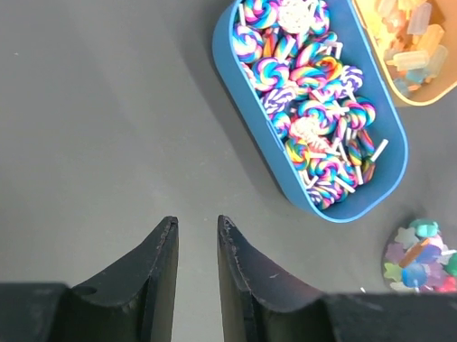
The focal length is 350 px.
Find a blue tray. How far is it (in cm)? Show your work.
Pixel: (345, 23)
Endpoints: (250, 130), (375, 63)
Size in the image = √((375 - 250)² + (130 - 63)²) = 142 px
Actual size ≈ 10.7 cm
Distance from the camera = focal length × actual size / size in the image = 350 × 10.7 / 142 = 26.4 cm
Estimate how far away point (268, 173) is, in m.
0.298
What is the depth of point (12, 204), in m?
0.242
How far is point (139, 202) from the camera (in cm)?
26.8
